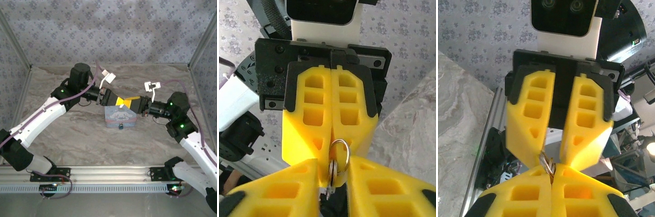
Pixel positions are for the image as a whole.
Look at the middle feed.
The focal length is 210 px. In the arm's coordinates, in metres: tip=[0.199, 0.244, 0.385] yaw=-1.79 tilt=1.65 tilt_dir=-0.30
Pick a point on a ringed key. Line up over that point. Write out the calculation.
Ringed key: at (332, 173)
Where the gripper would land: (333, 167)
Error right in the picture: about -0.002 m
Error up in the picture: about -0.003 m
Picture right, in the arm's axes = (cos(yaw), sin(yaw)) = (cos(-1.79), sin(-1.79)) = (-0.217, -0.976)
Picture up, in the arm's axes = (-sin(yaw), cos(yaw)) = (0.976, -0.217)
Move = error right * picture right + error up * picture up = -0.002 * (-0.217, -0.976) + (-0.003) * (0.976, -0.217) = (-0.002, 0.003) m
Goal = tip + move = (0.199, 0.244) + (-0.002, 0.003) = (0.197, 0.247) m
Length of the move = sqrt((-0.002)^2 + 0.003^2) = 0.004 m
Already lined up (within 0.02 m)? 0.004 < 0.02, so yes
